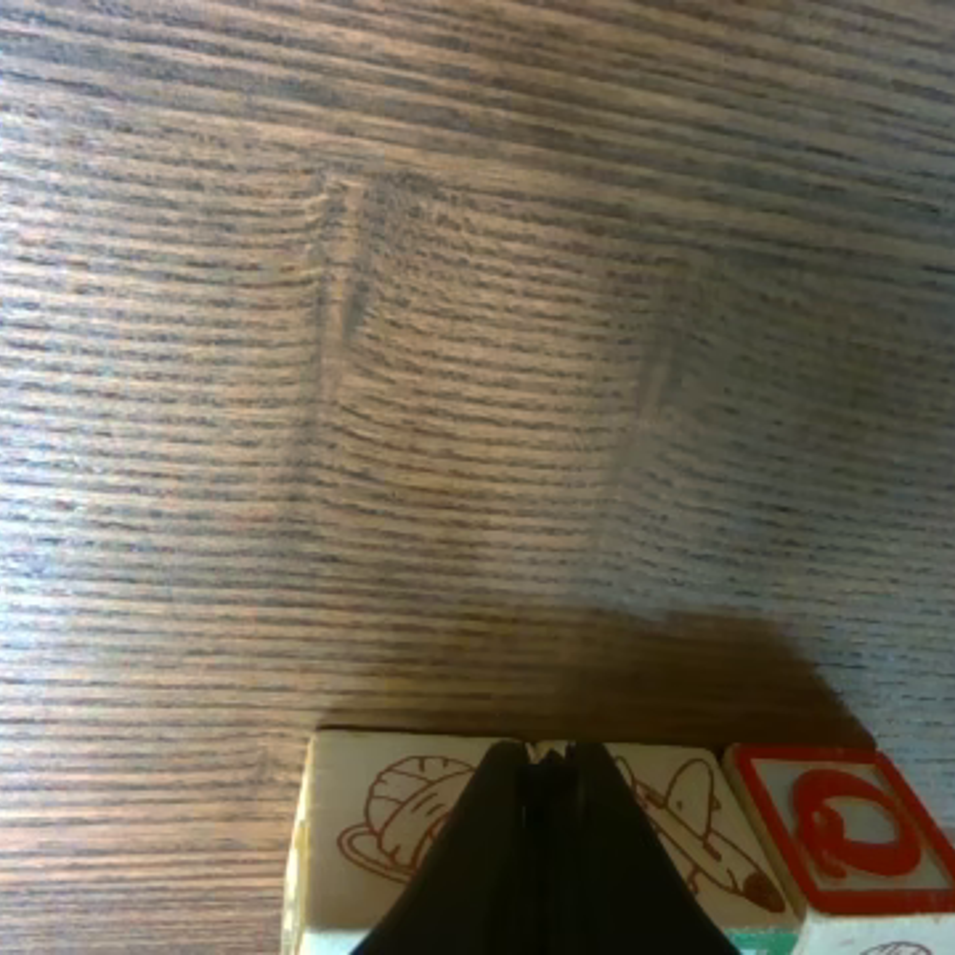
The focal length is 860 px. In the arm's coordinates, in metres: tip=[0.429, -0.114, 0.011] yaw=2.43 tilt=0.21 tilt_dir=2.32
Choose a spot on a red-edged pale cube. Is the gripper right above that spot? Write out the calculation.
Red-edged pale cube: at (887, 892)
Going straight down, the gripper lands at: (515, 653)
Offset right in the image: about 0.044 m
Offset up in the image: about -0.025 m
Image right, in the arm's axes = (cos(yaw), sin(yaw)) = (cos(2.43), sin(2.43)) = (-0.757, 0.653)
Image up, in the arm's axes = (-sin(yaw), cos(yaw)) = (-0.653, -0.757)
Move = offset right * image right + offset up * image up = 0.044 * (-0.757, 0.653) + (-0.025) * (-0.653, -0.757) = (-0.017, 0.048) m
New position = tip + move = (0.429, -0.114) + (-0.017, 0.048) = (0.412, -0.066) m
Length of the move = sqrt((-0.017)^2 + 0.048^2) = 0.051 m
Lined up (within 0.02 m)? 0.051 >= 0.02, so no
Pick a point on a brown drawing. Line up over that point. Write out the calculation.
Brown drawing: at (423, 781)
Going straight down, the gripper lands at: (515, 653)
Offset right in the image: about -0.014 m
Offset up in the image: about -0.012 m
Image right, in the arm's axes = (cos(yaw), sin(yaw)) = (cos(2.43), sin(2.43)) = (-0.757, 0.653)
Image up, in the arm's axes = (-sin(yaw), cos(yaw)) = (-0.653, -0.757)
Move = offset right * image right + offset up * image up = -0.014 * (-0.757, 0.653) + (-0.012) * (-0.653, -0.757) = (0.018, 0.000) m
New position = tip + move = (0.429, -0.114) + (0.018, 0.000) = (0.447, -0.114) m
Length of the move = sqrt(0.018^2 + 0.000^2) = 0.018 m
Lined up before moving (within 0.02 m)? 0.018 < 0.02, so yes
